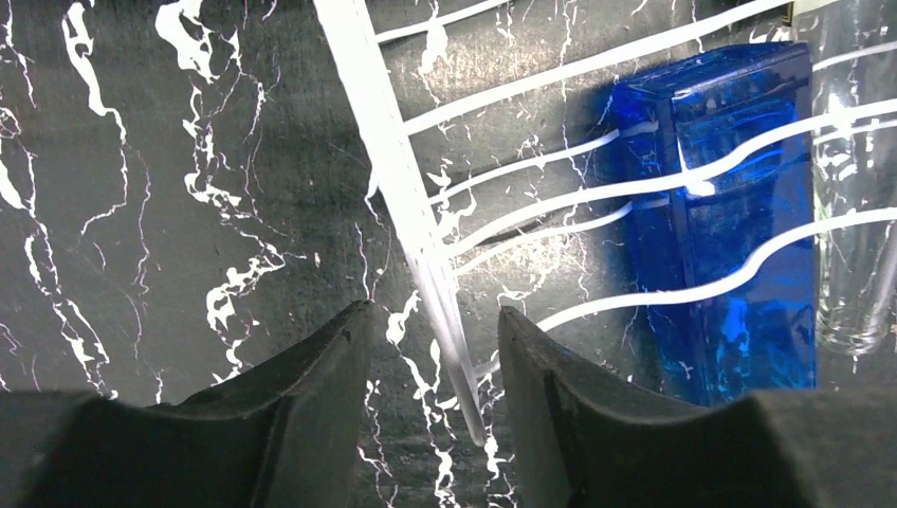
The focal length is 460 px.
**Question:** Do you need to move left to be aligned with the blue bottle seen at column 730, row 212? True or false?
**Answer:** false

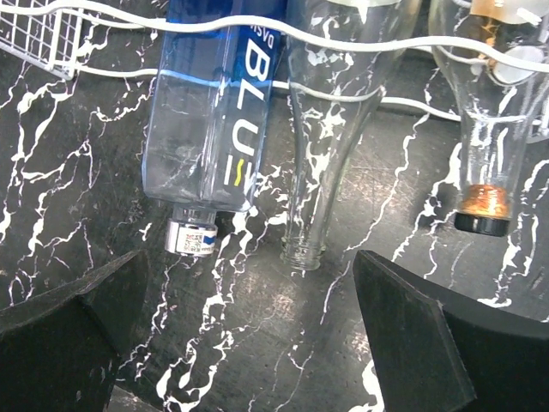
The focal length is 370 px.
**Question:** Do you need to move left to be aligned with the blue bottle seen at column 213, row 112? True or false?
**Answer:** true

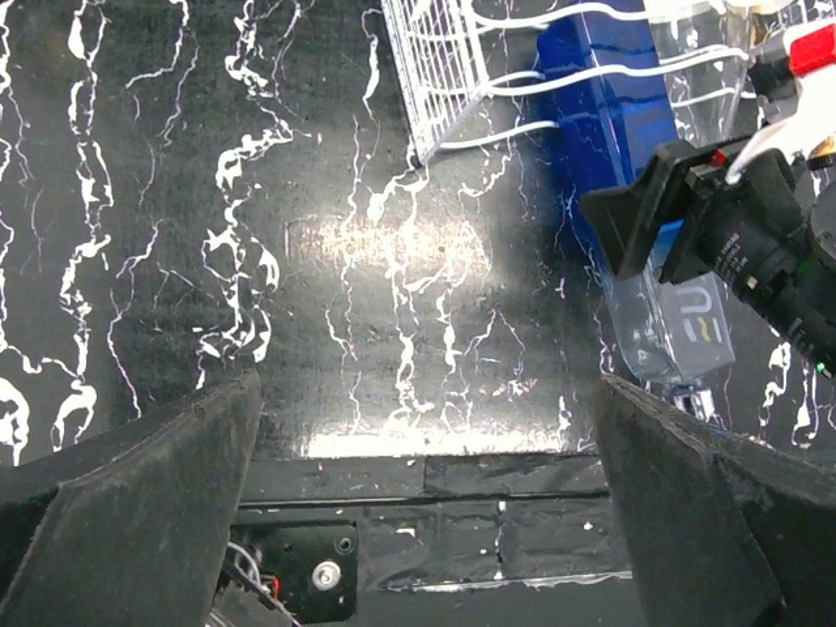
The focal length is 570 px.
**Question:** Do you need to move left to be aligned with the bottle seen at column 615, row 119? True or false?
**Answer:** false

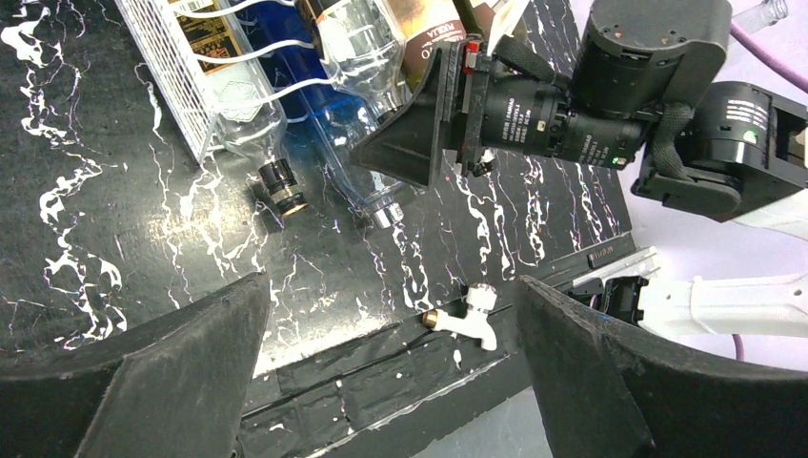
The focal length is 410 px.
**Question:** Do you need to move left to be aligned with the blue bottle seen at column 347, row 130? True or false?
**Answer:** true

